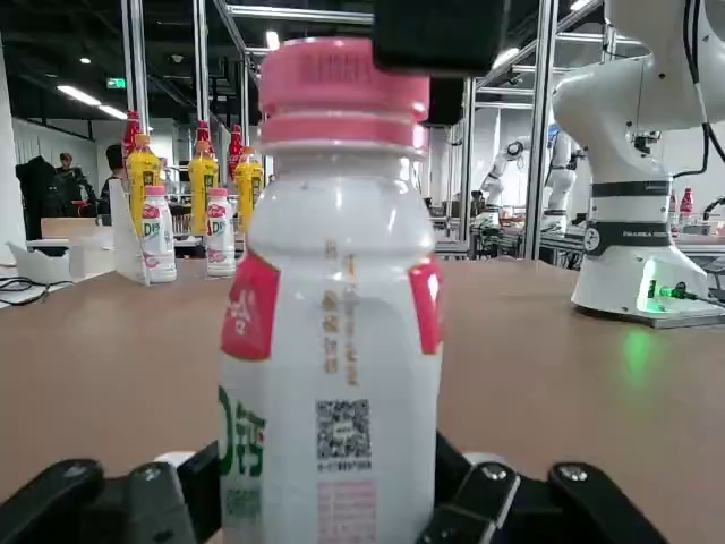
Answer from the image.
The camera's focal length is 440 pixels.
depth to the glossy pink plastic screw cap near (323, 90) ... 9.6 centimetres.
gripper-frame up/down to the white plastic drink bottle near (331, 334) ... 4.6 centimetres up.
